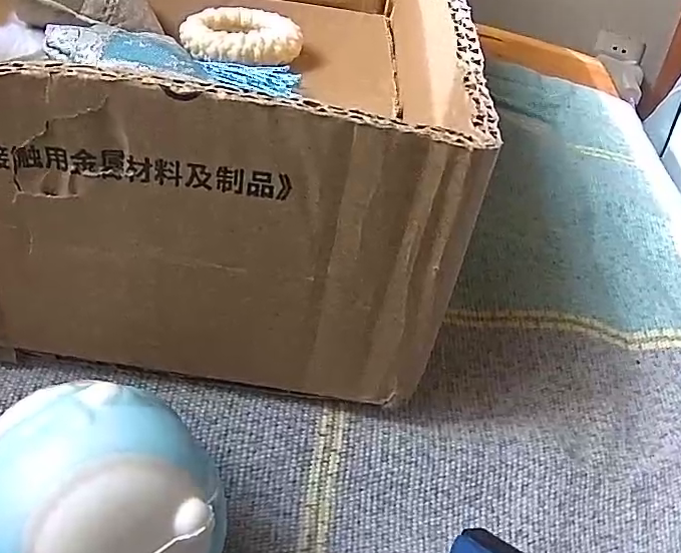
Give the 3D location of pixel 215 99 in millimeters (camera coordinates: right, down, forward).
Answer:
(-21, -30, 124)

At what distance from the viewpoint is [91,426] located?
112mm

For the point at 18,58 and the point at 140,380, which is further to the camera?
the point at 18,58

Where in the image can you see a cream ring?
[243,33]

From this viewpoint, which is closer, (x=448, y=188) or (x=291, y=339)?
(x=448, y=188)

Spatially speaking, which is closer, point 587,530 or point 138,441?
point 138,441

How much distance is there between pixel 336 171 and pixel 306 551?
80 millimetres

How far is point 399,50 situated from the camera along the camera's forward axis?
298 mm

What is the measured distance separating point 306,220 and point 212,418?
58 mm

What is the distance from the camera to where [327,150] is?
0.425ft

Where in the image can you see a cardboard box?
(57, 231)

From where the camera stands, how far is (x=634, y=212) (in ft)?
0.902

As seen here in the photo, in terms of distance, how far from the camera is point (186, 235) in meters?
0.143

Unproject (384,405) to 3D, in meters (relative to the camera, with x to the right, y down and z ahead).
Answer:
(0.011, 0.030, 0.175)

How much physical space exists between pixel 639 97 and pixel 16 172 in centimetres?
118.8

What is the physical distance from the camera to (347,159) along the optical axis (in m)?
0.131

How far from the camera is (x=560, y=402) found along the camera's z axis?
0.637 ft

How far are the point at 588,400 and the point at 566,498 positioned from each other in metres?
0.034

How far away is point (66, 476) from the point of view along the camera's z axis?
0.347 feet
